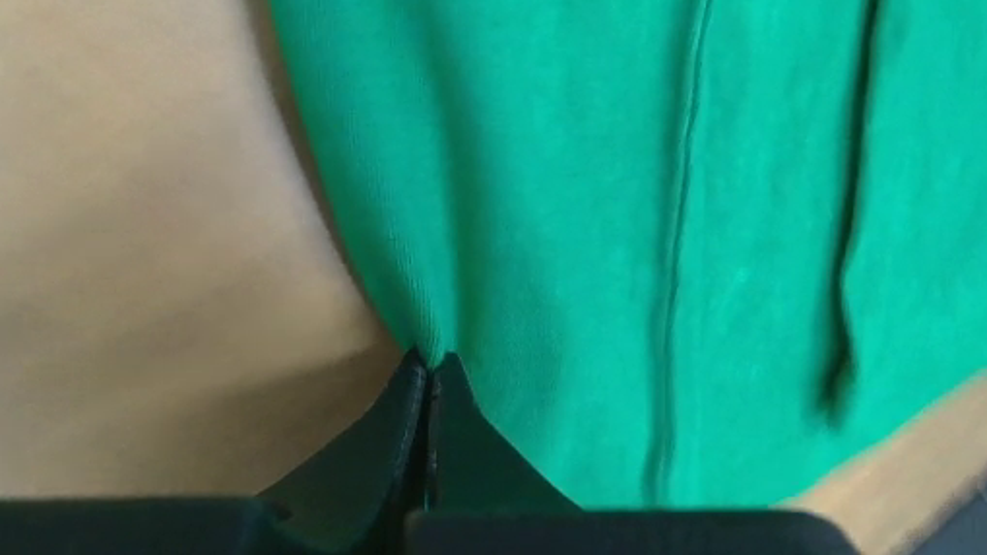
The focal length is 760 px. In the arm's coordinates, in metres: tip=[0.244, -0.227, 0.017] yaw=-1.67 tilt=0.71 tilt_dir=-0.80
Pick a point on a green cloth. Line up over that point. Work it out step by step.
Green cloth: pixel (687, 90)
Where the gripper would land: (423, 362)
Gap right in the picture ≈ 0.062 m
Gap up in the picture ≈ 0.049 m
Picture right, in the arm's axes = (cos(yaw), sin(yaw)) = (cos(-1.67), sin(-1.67)) = (-0.099, -0.995)
Picture up, in the arm's axes = (-sin(yaw), cos(yaw)) = (0.995, -0.099)
Move = gap right * picture right + gap up * picture up = 0.062 * (-0.099, -0.995) + 0.049 * (0.995, -0.099) = (0.043, -0.067) m
Target = tip + move = (0.244, -0.227) + (0.043, -0.067) = (0.287, -0.294) m
Distance to move = sqrt(0.043^2 + (-0.067)^2) = 0.080 m
Already lined up (within 0.02 m)? 0.080 >= 0.02, so no
